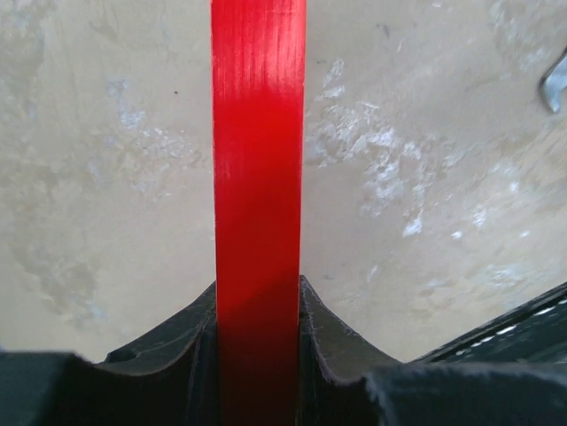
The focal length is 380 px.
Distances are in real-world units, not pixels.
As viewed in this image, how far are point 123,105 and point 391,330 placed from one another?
404 mm

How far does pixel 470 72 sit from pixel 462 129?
0.185 ft

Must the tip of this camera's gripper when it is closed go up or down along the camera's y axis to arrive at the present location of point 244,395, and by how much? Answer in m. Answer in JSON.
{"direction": "down", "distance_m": 0.023}

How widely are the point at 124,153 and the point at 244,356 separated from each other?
15.78 inches

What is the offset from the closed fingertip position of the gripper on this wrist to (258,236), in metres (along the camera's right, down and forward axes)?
(0.001, -0.020, -0.058)

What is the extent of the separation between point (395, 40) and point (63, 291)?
0.496 metres

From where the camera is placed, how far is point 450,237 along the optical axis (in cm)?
41.6

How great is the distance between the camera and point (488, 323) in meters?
0.431

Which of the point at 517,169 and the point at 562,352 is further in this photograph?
the point at 562,352

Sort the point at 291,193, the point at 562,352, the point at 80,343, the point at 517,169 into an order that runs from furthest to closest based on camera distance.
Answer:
the point at 80,343
the point at 562,352
the point at 517,169
the point at 291,193

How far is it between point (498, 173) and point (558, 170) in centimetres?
6.0

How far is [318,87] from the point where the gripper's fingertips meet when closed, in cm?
30.3

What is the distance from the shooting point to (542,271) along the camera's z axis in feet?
1.348

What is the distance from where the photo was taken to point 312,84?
1.323 ft

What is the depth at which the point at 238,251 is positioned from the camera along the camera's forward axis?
0.092 metres

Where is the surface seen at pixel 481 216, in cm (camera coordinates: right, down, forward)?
(21.4, 0.3, 40.8)

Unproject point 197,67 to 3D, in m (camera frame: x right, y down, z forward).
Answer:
(-0.094, -0.157, 0.415)

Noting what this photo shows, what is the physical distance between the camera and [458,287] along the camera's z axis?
1.396 feet

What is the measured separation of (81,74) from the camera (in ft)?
1.420

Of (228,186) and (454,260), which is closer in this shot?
(228,186)

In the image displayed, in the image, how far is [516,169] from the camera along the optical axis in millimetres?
395

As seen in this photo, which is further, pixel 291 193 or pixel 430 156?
pixel 430 156

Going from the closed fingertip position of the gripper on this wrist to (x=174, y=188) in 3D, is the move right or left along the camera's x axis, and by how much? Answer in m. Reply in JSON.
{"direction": "left", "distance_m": 0.120}

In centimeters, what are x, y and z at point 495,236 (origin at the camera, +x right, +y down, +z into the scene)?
(23.1, 2.6, 41.0)

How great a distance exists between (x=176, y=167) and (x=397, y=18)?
11.14 inches

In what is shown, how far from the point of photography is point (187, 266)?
18.08 inches

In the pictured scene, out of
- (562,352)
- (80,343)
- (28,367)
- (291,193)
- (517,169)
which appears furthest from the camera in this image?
(80,343)
